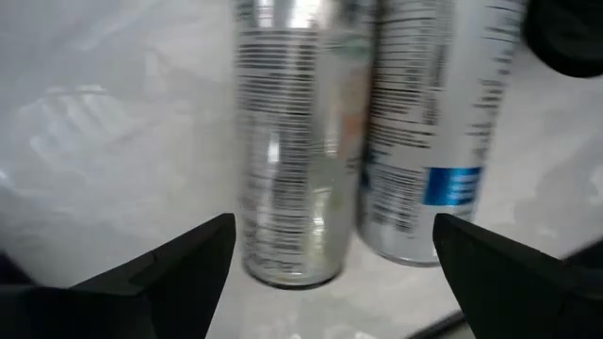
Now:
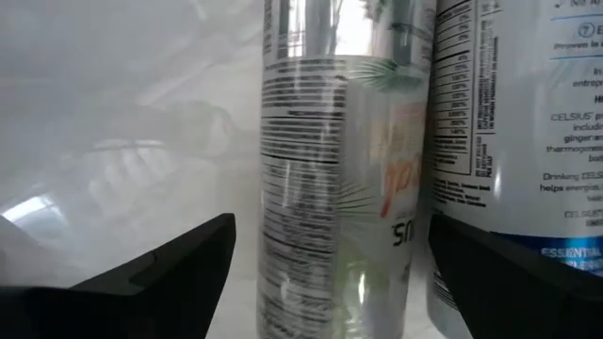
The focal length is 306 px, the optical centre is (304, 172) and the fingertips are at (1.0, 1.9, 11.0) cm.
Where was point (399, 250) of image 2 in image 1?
[349, 177]
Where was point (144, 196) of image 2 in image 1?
[97, 143]
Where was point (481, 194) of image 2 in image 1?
[425, 138]
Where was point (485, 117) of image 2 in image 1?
[437, 76]
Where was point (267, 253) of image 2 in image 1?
[247, 187]
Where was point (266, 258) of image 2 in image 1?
[246, 190]
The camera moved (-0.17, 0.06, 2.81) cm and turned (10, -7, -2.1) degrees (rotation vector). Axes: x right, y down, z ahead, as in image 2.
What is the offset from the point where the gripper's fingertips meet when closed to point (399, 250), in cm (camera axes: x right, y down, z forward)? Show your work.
In image 1: (349, 177)
Lens distortion: small
Without the rotation = (349, 177) rotated by (-10, 7, 2.1) degrees = (388, 234)
Disparity in y = 234 - 250 = -16 px
Pixels from centre = 234 - 172 = 62 px
Depth = (focal length * move down - pixels from centre * move ahead) / disparity = (306 * 0.06 - 62 * 2.81) / (-16) = (18.36 - 174.22) / (-16) = -155.86 / (-16) = 9.7 cm
Right of the camera = (x - centre x) * depth / focal length = (399 - 304) * 9.7 / 306 = 3.0 cm
Down from the camera = (y - centre y) * depth / focal length = (250 - 172) * 9.7 / 306 = 2.5 cm
From the fingertips = (right, down, depth) - fingertips = (3.0, 2.5, 9.7) - (1.0, 1.9, 11.0) = (2.0, 0.6, -1.3) cm
If I closed now, would that point be between the fingertips? maybe
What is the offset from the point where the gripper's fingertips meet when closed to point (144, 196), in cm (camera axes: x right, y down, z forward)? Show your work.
In image 1: (97, 143)
Lens distortion: small
Without the rotation = (97, 143) rotated by (-10, 7, 2.1) degrees = (148, 190)
Disparity in y = 190 - 196 = -6 px, too small to triangulate
Depth ≈ 14.8 cm
Right of the camera = (x - centre x) * depth / focal length = (144 - 304) * 14.8 / 306 = -7.7 cm
Down from the camera = (y - centre y) * depth / focal length = (196 - 172) * 14.8 / 306 = 1.2 cm
From the fingertips = (right, down, depth) - fingertips = (-7.7, 1.2, 14.8) - (1.0, 1.9, 11.0) = (-8.7, -0.7, 3.8) cm
If I closed now, would that point be between the fingertips? no
